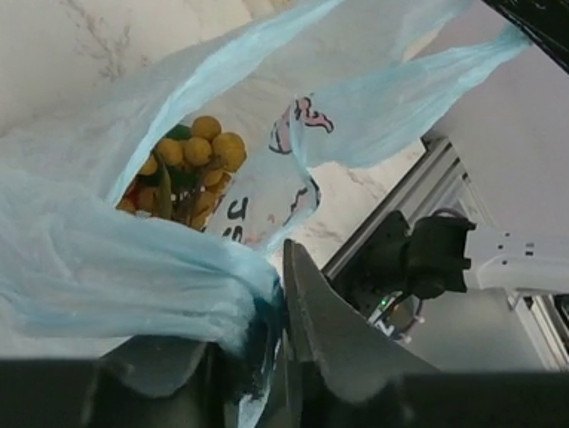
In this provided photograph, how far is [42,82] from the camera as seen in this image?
519mm

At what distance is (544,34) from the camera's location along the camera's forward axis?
314 mm

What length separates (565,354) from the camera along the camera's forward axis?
1.11 meters

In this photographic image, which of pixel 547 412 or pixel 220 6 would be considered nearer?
pixel 547 412

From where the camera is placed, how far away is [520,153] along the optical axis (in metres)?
0.91

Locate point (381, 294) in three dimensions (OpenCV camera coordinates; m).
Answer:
(0.124, 0.104, 0.765)

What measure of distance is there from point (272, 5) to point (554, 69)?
1.332 feet

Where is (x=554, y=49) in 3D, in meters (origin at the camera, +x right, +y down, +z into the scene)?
(0.149, -0.091, 0.319)

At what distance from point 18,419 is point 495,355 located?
39.57 inches

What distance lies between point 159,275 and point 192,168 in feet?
1.22

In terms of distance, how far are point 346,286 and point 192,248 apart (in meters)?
0.63

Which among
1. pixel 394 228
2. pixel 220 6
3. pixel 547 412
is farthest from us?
pixel 394 228

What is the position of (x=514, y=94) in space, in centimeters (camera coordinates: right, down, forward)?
(34.1, -17.8, 86.2)

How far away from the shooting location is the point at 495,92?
0.88 meters

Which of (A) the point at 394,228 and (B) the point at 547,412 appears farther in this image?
(A) the point at 394,228

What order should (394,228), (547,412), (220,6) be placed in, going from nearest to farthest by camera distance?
(547,412)
(220,6)
(394,228)

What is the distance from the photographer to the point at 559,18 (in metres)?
0.30

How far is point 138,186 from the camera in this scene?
1.608ft

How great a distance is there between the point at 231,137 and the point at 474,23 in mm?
516

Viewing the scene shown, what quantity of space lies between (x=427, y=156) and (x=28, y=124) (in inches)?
24.64

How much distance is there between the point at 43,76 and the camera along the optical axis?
52.1 cm

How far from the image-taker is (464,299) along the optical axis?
92.2cm
